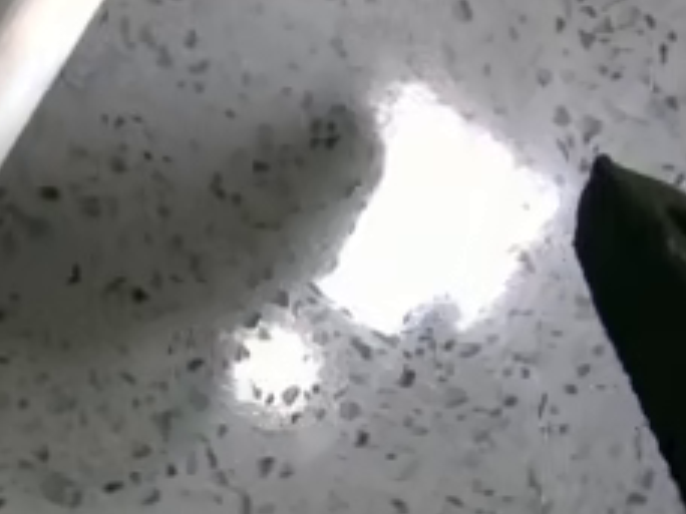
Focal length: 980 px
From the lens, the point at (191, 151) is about sixteen centimetres away.
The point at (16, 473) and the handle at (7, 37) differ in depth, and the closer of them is the handle at (7, 37).
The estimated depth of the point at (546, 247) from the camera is nineteen centimetres.
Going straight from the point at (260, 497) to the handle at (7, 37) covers ten centimetres.
